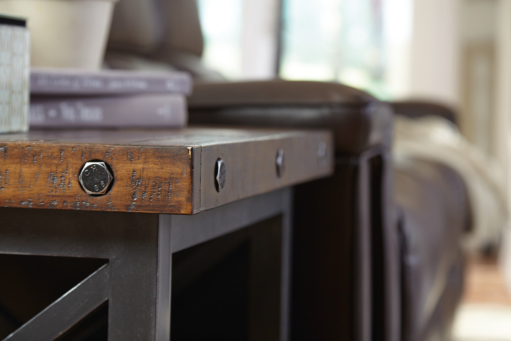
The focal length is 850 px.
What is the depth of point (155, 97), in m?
1.006
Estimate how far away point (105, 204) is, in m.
0.655
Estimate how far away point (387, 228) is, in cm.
116.7
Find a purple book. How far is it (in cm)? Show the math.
Position in the image: (107, 82)
Edges: (30, 82), (191, 83)
Size in pixels = sqrt((191 - 30)**2 + (83 - 82)**2) = 161 px
Actual size ~ 17.9 cm
Distance = focal length * actual size / size in pixels = 850 * 17.9 / 161 = 94.5 cm
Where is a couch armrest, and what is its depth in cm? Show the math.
Position in the image: (296, 109)
Edges: (190, 97), (391, 122)
Size in pixels = sqrt((391 - 190)**2 + (122 - 97)**2) = 203 px
Actual size ~ 26.8 cm
Distance = focal length * actual size / size in pixels = 850 * 26.8 / 203 = 112.2 cm
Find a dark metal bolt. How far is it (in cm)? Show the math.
Position in the image: (95, 178)
Edges: (92, 161), (98, 193)
Size in pixels = sqrt((98 - 92)**2 + (193 - 161)**2) = 33 px
Actual size ~ 2.5 cm
Distance = focal length * actual size / size in pixels = 850 * 2.5 / 33 = 64.4 cm
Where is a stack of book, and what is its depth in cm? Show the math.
Position in the image: (108, 99)
Edges: (30, 99), (185, 99)
Size in pixels = 185 - 30 = 155 px
Actual size ~ 17.5 cm
Distance = focal length * actual size / size in pixels = 850 * 17.5 / 155 = 96.0 cm
